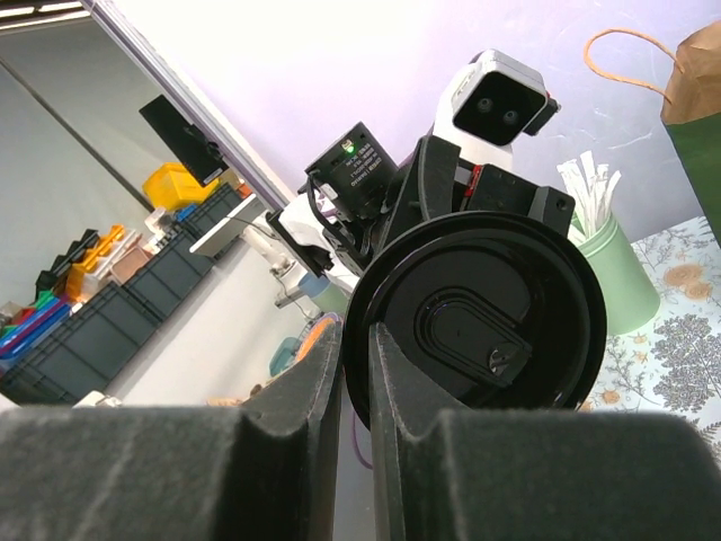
Pixel (309,25) or the round black lid at (479,327): which one is nearer the camera?

the round black lid at (479,327)

Pixel (143,322) or pixel (470,322): which one is nearer the camera?

pixel (470,322)

Pixel (116,89) or pixel (665,342): which one is nearer the camera?

pixel (665,342)

Pixel (61,117) or pixel (126,400): which one is nearer the camera?

pixel (126,400)

What is the true 3D distance from pixel (61,117) to the round black lid at (479,327)?

approximately 3.64 m

